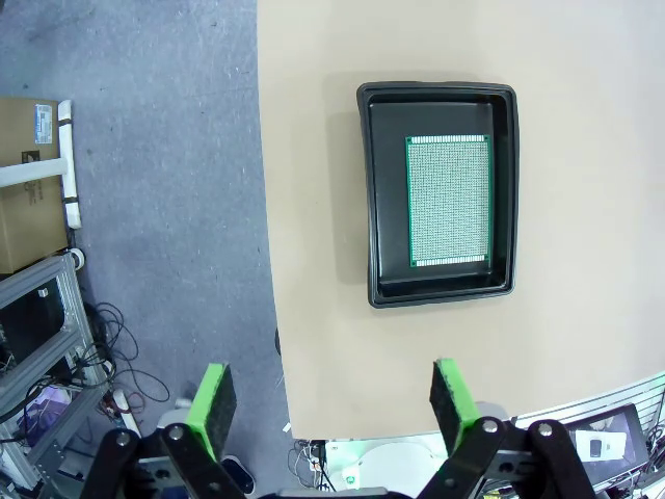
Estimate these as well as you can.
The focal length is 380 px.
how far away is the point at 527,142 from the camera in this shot Approximately 31.4cm.
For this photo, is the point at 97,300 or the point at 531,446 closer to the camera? The point at 531,446.
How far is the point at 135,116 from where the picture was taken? Approximately 111.6cm.
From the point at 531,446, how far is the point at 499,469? Approximately 1.1cm.
